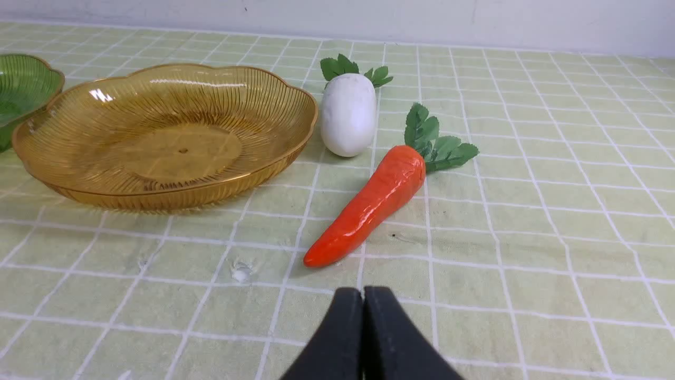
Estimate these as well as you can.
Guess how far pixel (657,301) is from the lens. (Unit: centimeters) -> about 32.5 cm
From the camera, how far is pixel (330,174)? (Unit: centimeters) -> about 44.1 cm
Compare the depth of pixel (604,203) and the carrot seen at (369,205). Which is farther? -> pixel (604,203)
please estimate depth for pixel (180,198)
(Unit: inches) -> about 14.1 in
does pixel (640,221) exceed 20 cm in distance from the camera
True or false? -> true
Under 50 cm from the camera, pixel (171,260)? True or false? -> true
